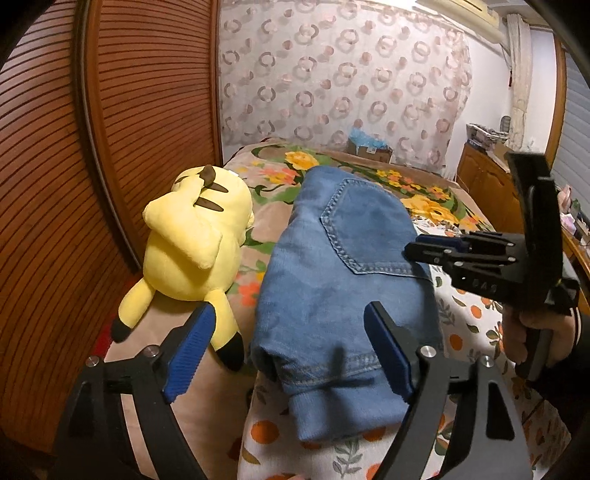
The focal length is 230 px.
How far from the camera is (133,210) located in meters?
0.526

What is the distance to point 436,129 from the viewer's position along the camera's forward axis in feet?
4.840

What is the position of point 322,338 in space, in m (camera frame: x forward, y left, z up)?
(0.137, -0.022, -0.057)

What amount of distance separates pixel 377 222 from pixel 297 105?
178.6 centimetres

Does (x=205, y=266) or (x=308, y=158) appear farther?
(x=308, y=158)

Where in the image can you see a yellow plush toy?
(195, 247)

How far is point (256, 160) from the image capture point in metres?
1.032

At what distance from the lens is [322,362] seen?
12.1cm

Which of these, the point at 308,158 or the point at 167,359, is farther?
the point at 308,158

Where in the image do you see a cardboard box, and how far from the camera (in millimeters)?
[369, 152], 1564 millimeters

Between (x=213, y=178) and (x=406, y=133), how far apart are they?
179.8cm

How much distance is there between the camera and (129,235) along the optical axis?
517 millimetres

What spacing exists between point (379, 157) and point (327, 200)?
1.626m

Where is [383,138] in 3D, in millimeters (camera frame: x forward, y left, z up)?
(1673, -818, 941)

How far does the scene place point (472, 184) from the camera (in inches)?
58.42

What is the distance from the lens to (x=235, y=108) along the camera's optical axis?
167.7 centimetres

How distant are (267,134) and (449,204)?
1533mm

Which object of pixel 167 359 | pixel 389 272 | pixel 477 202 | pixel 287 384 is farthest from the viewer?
pixel 477 202

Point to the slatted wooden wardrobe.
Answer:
[55,166]

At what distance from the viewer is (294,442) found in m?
0.122
